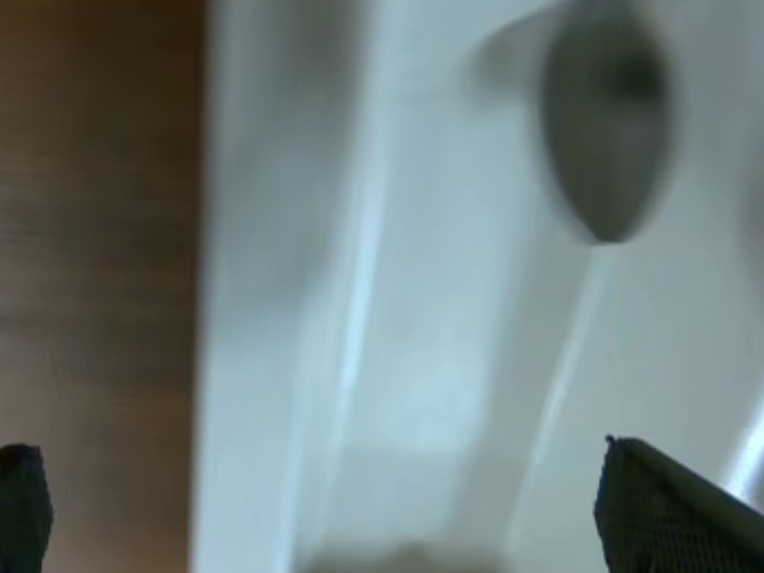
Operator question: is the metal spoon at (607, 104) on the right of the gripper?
yes
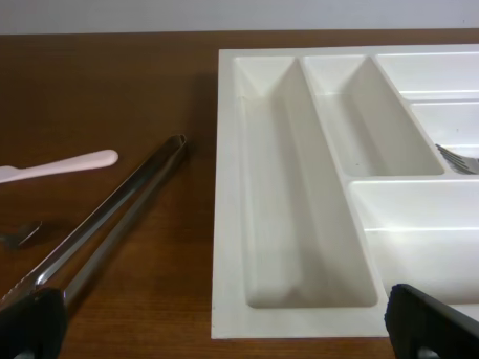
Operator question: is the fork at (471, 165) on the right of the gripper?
yes
